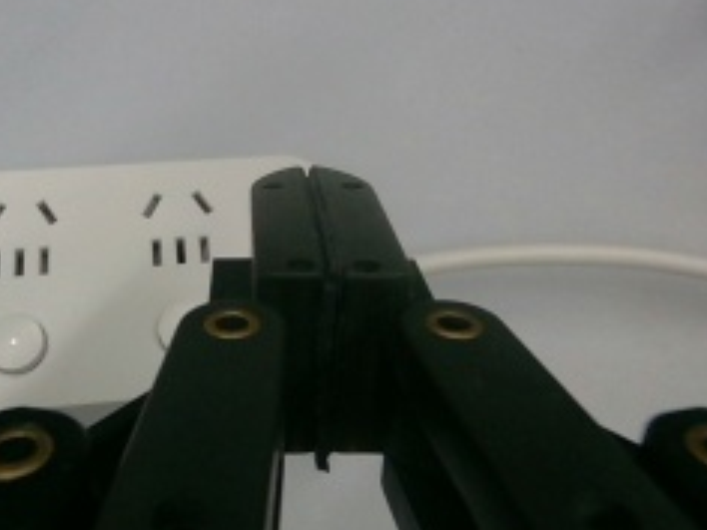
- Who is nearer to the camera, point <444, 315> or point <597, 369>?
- Point <444, 315>
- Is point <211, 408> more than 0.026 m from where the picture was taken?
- Yes
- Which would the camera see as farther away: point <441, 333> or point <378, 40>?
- Point <378, 40>
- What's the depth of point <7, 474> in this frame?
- 0.054 m
